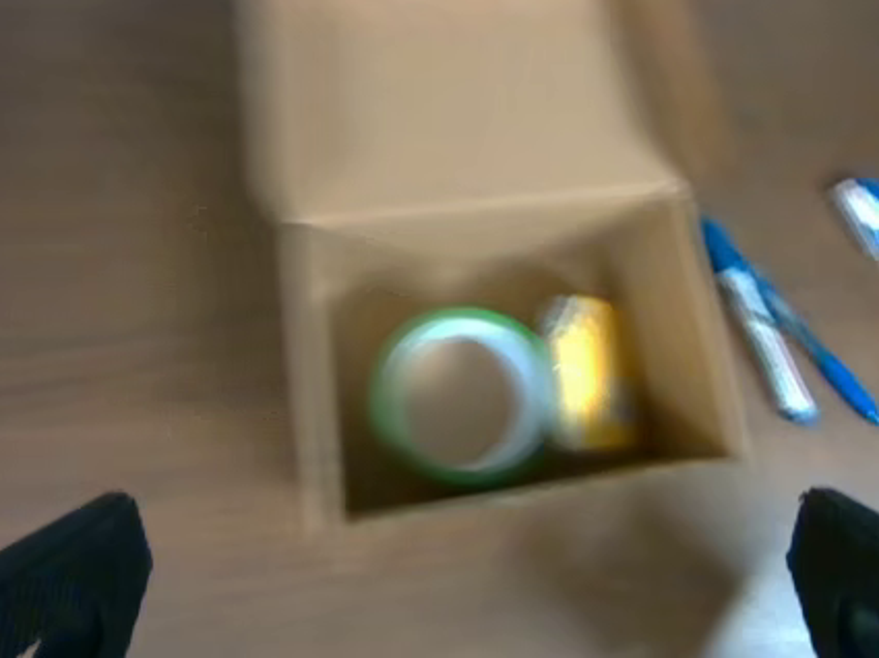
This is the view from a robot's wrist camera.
Projected onto the approach axis, the distance from the fingertips to the green tape roll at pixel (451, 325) comes to 240 mm.
The lateral correction needed for the green tape roll is to the left.
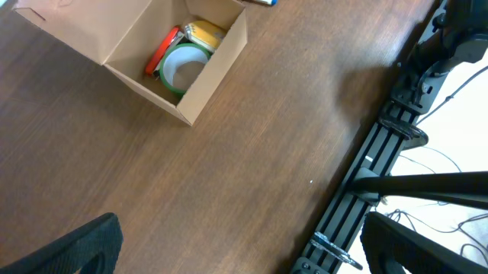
Projected onto the approach axis, the distance from the fingertips to the green tape roll comes to 377 mm.
The lateral correction needed for the green tape roll is to the left.
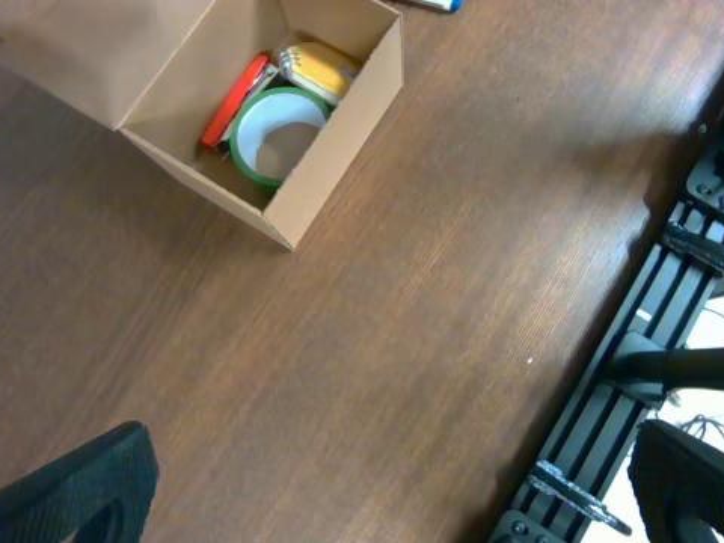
Projected onto the approach axis, the distance from the fingertips to the green tape roll comes to 375 mm.
The lateral correction needed for the green tape roll is to the left.
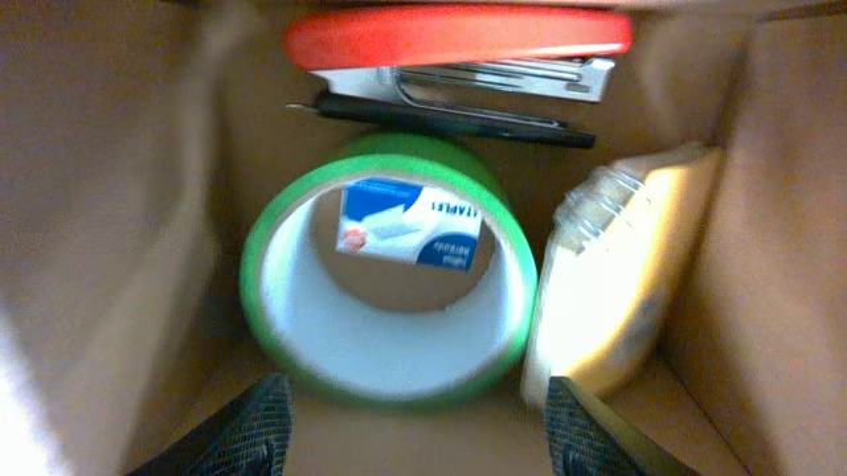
Projected onto the approach axis, the distance from the fingertips to the green tape roll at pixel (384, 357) comes to 60 mm.
The lateral correction needed for the green tape roll is to the left.
